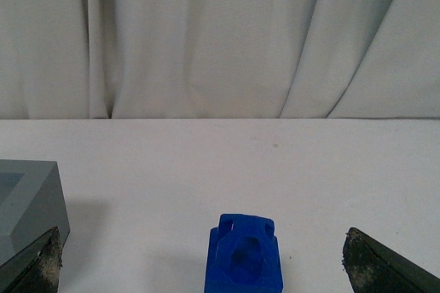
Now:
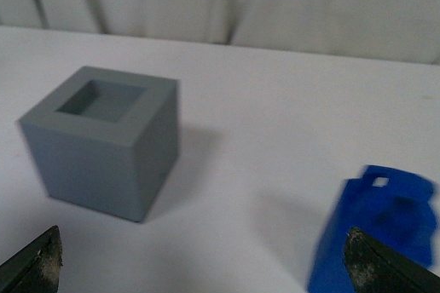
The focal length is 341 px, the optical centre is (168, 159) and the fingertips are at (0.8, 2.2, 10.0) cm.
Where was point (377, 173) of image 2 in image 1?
[228, 220]
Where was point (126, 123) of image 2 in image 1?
[4, 212]
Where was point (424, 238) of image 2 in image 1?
[272, 268]
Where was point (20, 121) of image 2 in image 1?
out of view
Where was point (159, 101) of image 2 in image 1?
[38, 185]
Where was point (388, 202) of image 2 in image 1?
[239, 243]
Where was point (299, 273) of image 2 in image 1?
out of view
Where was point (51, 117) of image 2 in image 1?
out of view
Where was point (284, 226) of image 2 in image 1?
[174, 280]
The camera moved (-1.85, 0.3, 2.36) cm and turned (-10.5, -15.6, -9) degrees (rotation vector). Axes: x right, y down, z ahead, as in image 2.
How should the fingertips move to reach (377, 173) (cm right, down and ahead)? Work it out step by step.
Match in image 1: (228, 220)
Lens distortion: small
Without the rotation = (228, 220) rotated by (10.5, 15.6, 9) degrees = (322, 176)
Shift in x = 322 - 377 = -55 px
Pixels from centre = 322 - 168 = 154 px
Depth = (focal length * move right - pixels from centre * move ahead) / shift = (341 * (-1.85) - 154 * 2.36) / (-55) = (-630.85 - 363.44) / (-55) = -994.29 / (-55) = 18.1 cm
Right of the camera = (x - centre x) * depth / focal length = (377 - 168) * 18.1 / 341 = 11.1 cm
Down from the camera = (y - centre y) * depth / focal length = (173 - 159) * 18.1 / 341 = 0.7 cm
From the fingertips = (right, down, depth) - fingertips = (11.1, 0.7, 18.1) - (0.8, 2.2, 10.0) = (10.3, -1.5, 8.1) cm
Between the fingers? no
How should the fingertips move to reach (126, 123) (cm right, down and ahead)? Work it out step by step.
Match in image 1: (4, 212)
Lens distortion: small, but the shift is too small to rely on once the turn is undone
Estimated depth ≈ 23.5 cm
Right of the camera = (x - centre x) * depth / focal length = (126 - 168) * 23.5 / 341 = -2.9 cm
Down from the camera = (y - centre y) * depth / focal length = (123 - 159) * 23.5 / 341 = -2.5 cm
From the fingertips = (right, down, depth) - fingertips = (-2.9, -2.5, 23.5) - (0.8, 2.2, 10.0) = (-3.7, -4.7, 13.5) cm
Between the fingers? no
